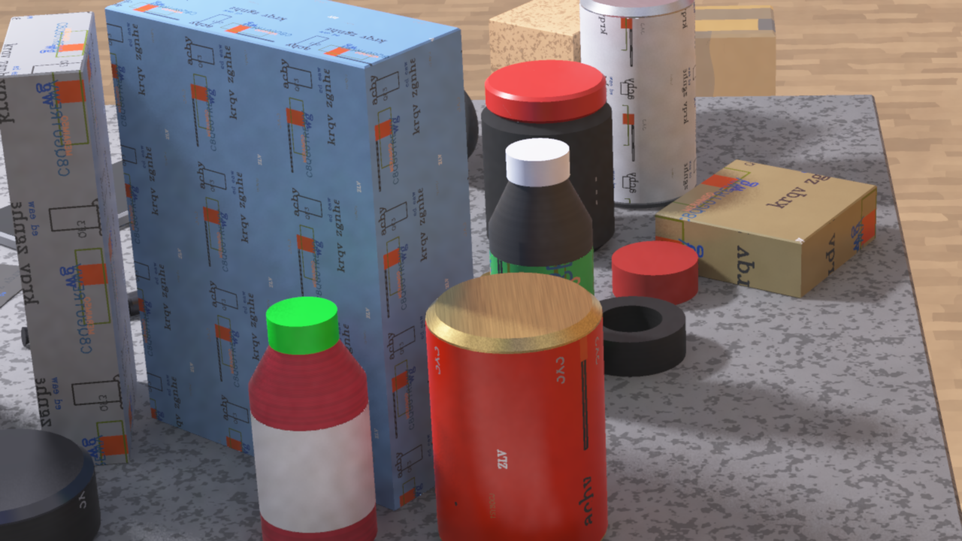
quick check: the bottle near 311,430 or the point at 536,99 closer to cam?
the bottle near 311,430

quick check: the cap near 655,271 or the point at 712,145 closer to cam?
the cap near 655,271

quick check: the point at 31,336 or the box near 771,226 closer to cam?
the point at 31,336

quick check: the point at 684,80 or the point at 513,243 closer to cam?
the point at 513,243

Camera distance of the point at 683,349? (Unit: m)
about 1.148 meters

Checking: how far is the point at 203,77 from my camera right now? (Unit: m)
about 1.006 meters

